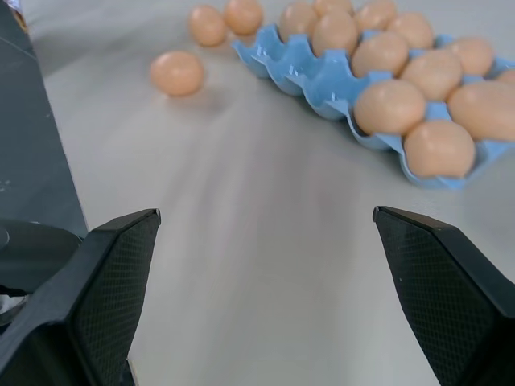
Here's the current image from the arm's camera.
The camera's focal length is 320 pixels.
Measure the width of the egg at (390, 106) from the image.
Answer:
around 5 cm
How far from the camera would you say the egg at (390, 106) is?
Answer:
around 20 cm
